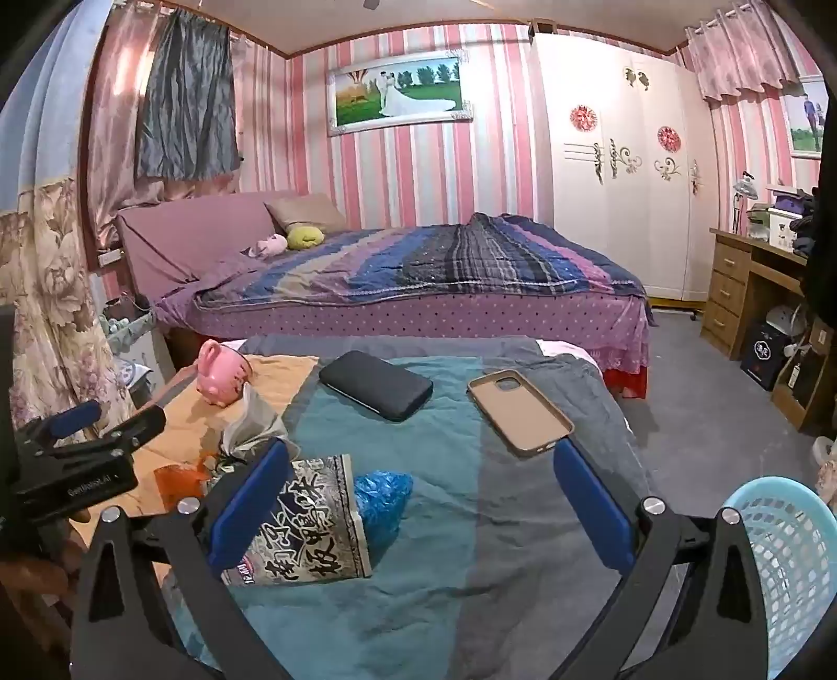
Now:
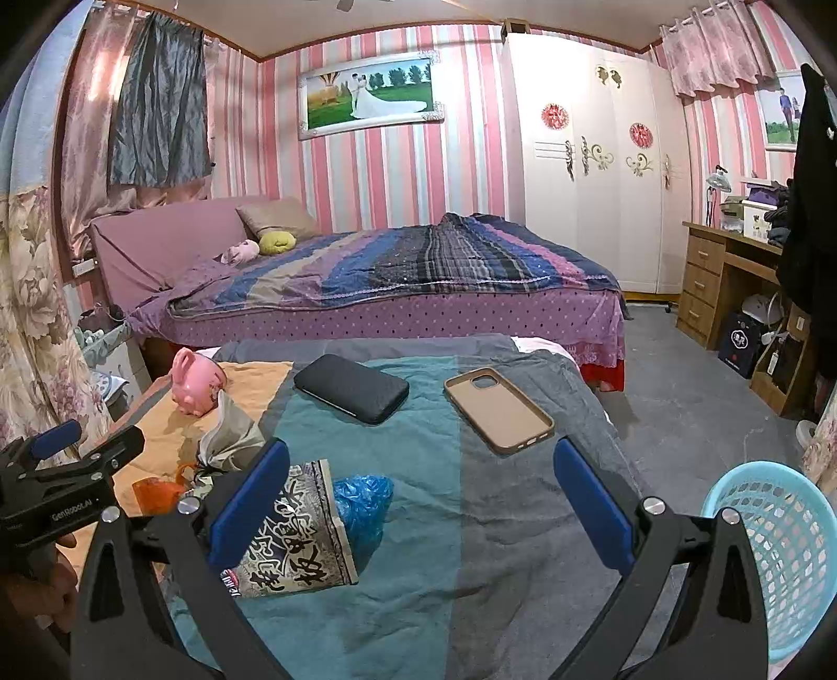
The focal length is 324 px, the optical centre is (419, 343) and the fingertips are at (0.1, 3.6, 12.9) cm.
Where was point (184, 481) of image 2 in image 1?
[205, 470]
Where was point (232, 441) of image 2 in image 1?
[255, 433]
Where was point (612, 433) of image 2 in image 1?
[631, 441]
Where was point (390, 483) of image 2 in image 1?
[410, 480]
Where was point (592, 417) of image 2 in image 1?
[612, 424]
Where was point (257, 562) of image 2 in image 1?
[273, 551]
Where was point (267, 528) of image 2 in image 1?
[286, 519]
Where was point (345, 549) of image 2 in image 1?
[361, 543]
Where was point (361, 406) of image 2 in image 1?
[385, 403]
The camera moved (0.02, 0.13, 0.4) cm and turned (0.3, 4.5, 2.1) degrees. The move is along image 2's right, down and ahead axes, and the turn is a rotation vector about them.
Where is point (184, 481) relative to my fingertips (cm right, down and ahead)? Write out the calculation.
Match in image 1: (205, 470)
Lens distortion: too large to triangulate
Depth ≈ 22.8 cm
Right of the camera ≈ -22.7 cm
Down from the camera ≈ 13.3 cm
Offset = (right, down, depth) - fingertips = (-22.7, 13.3, 22.8) - (0.1, 3.6, 12.9) = (-22.8, 9.7, 9.9) cm
Is that point where the fingertips would close? no
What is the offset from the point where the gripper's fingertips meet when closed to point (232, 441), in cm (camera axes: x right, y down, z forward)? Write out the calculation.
Match in image 1: (255, 433)
Lens distortion: too large to triangulate
Depth ≈ 26.2 cm
Right of the camera ≈ -18.0 cm
Down from the camera ≈ 9.4 cm
Offset = (right, down, depth) - fingertips = (-18.0, 9.4, 26.2) - (0.1, 3.6, 12.9) = (-18.1, 5.8, 13.3) cm
Is that point where the fingertips would close? no
